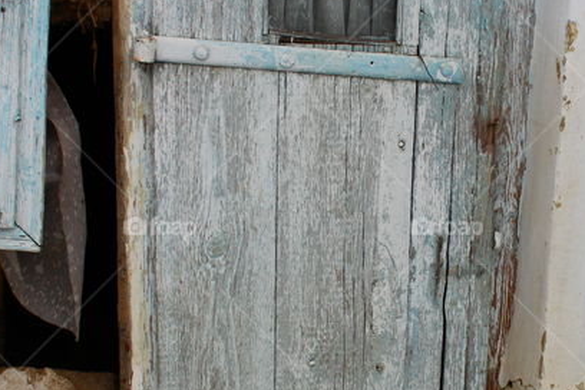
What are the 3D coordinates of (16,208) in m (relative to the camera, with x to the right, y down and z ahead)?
(-0.86, 0.05, 2.89)

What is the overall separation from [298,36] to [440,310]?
41.6 inches

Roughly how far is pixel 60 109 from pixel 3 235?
0.47m

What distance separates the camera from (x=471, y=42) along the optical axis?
2877 millimetres

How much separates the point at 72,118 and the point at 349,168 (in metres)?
0.95

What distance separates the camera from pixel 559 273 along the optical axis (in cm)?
278

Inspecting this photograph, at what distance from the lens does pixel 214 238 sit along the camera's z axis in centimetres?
297

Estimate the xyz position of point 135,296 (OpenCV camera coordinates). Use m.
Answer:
(-0.52, 0.35, 3.01)

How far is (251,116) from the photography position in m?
2.92

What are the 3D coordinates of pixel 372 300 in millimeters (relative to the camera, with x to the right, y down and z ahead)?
(279, 368, 2976)

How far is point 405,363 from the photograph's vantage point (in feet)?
9.87

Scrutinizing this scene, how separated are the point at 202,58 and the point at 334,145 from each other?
506 mm

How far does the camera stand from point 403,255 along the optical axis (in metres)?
2.96

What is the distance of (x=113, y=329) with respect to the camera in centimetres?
447

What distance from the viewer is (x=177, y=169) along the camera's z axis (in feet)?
9.70

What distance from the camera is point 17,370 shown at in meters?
3.20

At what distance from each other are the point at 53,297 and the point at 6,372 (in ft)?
1.10

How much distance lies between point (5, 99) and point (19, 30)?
22 centimetres
